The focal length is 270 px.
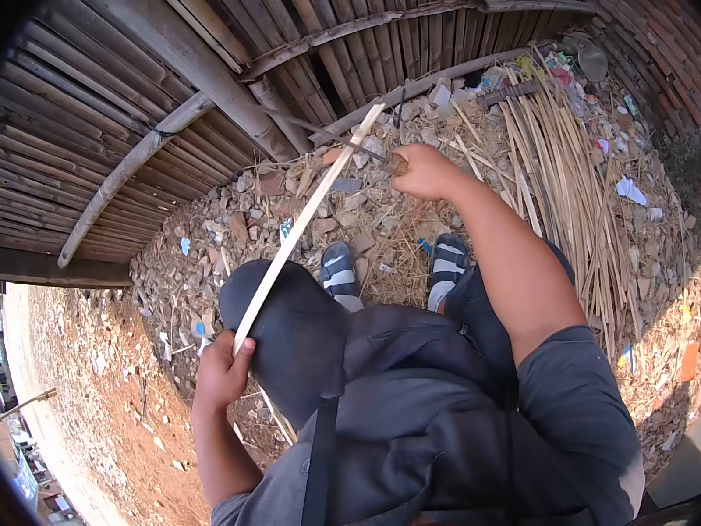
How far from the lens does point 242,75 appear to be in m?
0.458

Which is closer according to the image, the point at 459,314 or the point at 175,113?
the point at 459,314

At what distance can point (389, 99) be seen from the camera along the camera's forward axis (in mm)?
713

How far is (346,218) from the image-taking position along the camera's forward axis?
0.775 m

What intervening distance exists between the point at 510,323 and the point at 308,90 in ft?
2.303

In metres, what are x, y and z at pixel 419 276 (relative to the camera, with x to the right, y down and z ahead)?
(0.185, 0.035, 0.703)

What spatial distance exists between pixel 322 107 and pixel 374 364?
0.690 meters

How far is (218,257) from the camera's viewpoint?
32.76 inches

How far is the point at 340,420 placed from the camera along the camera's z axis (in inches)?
11.54

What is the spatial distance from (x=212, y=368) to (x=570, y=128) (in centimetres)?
113.1

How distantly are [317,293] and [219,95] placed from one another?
477mm

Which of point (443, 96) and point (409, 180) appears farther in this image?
point (443, 96)

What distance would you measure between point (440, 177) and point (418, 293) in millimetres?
428

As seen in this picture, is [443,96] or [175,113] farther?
[443,96]

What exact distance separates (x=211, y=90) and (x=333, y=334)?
0.550 m

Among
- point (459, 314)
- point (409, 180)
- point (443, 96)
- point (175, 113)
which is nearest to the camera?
point (409, 180)

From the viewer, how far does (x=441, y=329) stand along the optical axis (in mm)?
347

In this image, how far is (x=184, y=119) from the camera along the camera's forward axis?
0.470 metres

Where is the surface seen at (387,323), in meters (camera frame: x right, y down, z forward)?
(0.052, 0.085, 0.372)

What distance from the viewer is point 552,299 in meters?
0.241

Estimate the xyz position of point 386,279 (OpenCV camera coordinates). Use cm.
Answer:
(9.6, 4.4, 71.8)

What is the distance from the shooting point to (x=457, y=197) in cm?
32.9

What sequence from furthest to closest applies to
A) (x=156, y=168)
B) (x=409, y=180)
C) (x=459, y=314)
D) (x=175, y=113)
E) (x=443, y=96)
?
(x=443, y=96) → (x=156, y=168) → (x=175, y=113) → (x=459, y=314) → (x=409, y=180)
